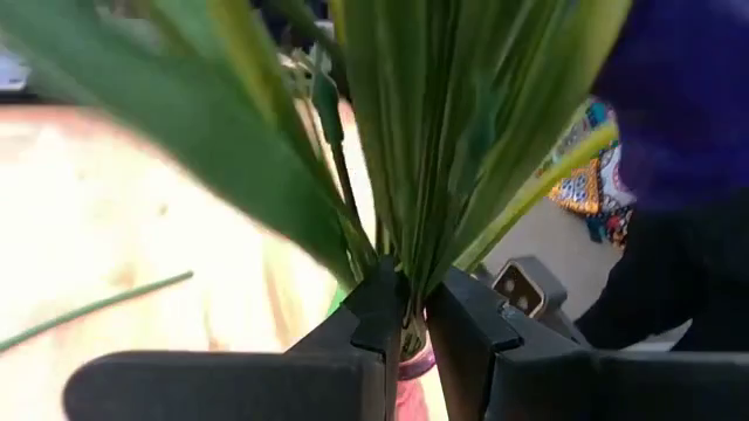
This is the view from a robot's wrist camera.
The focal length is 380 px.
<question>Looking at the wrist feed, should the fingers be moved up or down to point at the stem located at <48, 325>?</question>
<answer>down</answer>
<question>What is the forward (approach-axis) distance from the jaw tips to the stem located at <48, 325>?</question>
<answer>about 4.6 inches</answer>
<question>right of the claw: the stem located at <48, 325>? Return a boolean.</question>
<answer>false</answer>
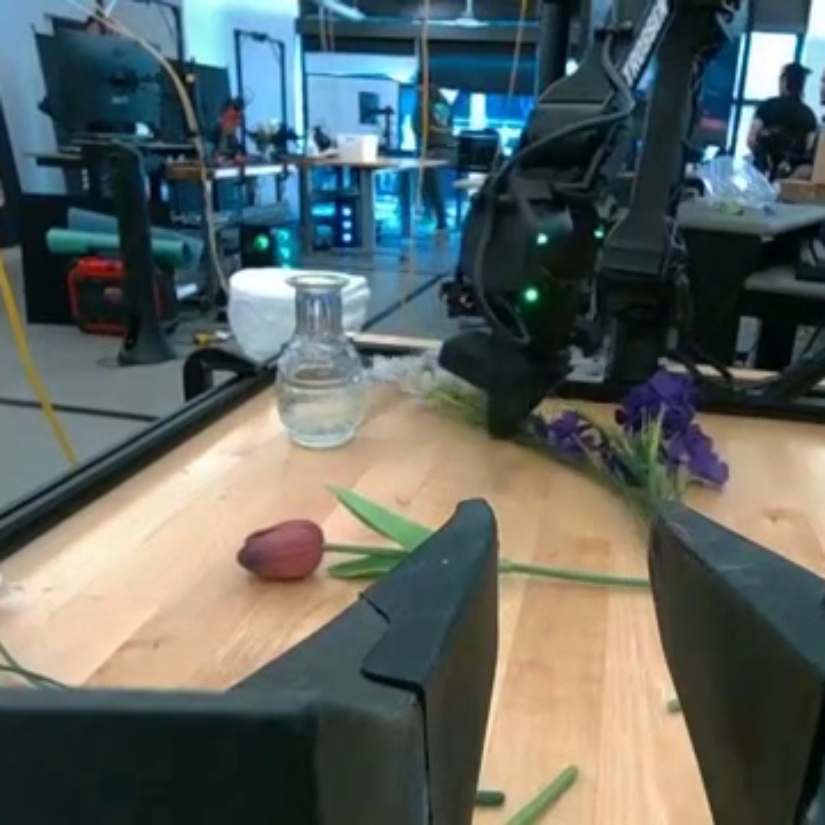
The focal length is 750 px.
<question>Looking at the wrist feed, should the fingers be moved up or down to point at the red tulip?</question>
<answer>down</answer>
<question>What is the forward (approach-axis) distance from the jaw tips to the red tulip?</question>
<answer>about 10.3 inches</answer>
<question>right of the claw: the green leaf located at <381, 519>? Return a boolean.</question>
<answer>false</answer>
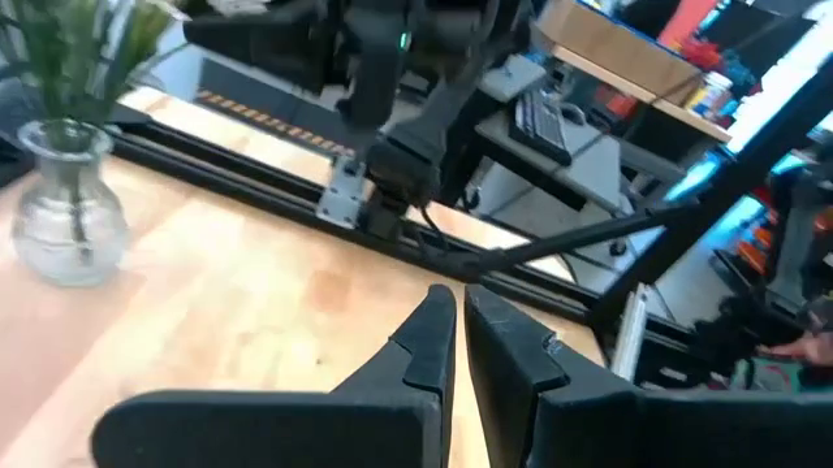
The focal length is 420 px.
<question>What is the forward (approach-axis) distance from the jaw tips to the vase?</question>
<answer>about 8.4 inches</answer>
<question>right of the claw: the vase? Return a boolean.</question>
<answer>false</answer>
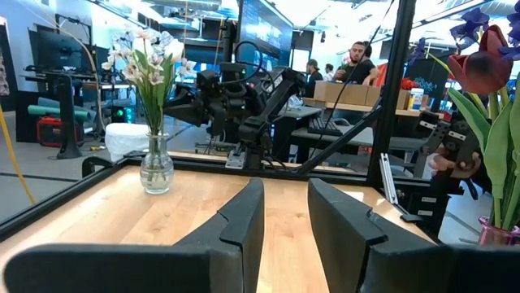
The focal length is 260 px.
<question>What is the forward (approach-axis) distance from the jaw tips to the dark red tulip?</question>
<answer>about 5.0 inches</answer>
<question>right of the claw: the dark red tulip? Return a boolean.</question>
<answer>true</answer>
